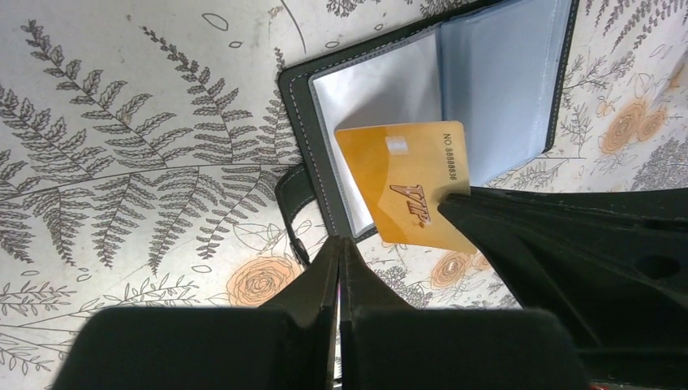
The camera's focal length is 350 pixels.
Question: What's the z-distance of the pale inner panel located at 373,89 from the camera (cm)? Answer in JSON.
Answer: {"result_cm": 14.9}

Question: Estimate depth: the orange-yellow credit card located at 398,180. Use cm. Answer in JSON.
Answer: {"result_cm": 16.0}

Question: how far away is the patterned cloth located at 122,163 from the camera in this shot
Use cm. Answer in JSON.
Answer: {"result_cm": 12.7}

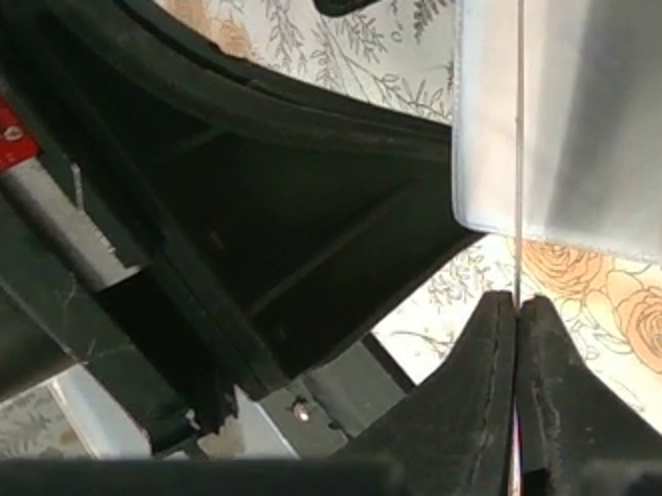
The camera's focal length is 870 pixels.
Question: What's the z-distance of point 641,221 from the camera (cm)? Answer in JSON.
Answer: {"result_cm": 18.3}

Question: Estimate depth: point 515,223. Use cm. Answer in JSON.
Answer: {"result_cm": 19.1}

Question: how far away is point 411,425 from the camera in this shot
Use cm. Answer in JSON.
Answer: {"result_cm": 9.0}

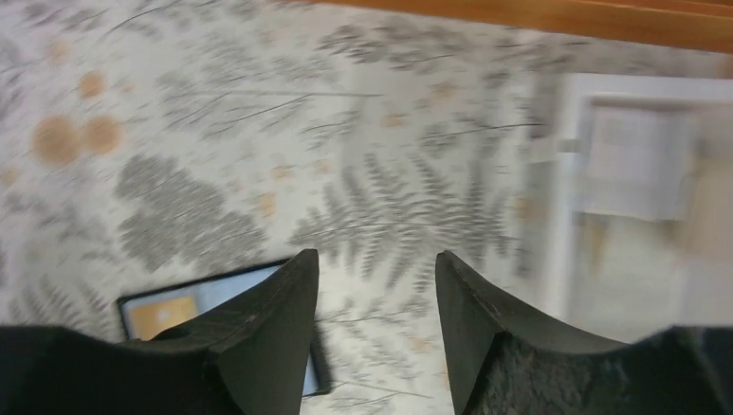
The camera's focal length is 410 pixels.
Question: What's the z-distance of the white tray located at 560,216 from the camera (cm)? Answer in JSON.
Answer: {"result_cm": 19.8}

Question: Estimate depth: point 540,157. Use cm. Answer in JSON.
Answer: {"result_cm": 27.2}

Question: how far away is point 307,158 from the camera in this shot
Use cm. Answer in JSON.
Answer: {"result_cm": 29.7}

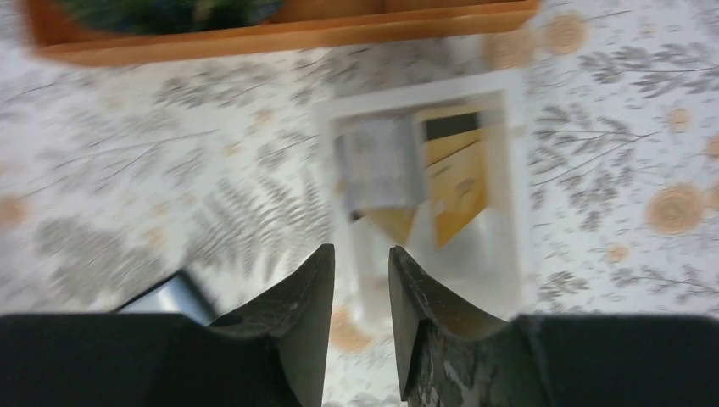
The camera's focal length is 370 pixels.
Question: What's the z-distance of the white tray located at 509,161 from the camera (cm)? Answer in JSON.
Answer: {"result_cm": 28.5}

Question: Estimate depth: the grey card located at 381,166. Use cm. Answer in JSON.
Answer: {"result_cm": 29.5}

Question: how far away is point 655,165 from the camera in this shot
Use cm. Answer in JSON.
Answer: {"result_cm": 27.4}

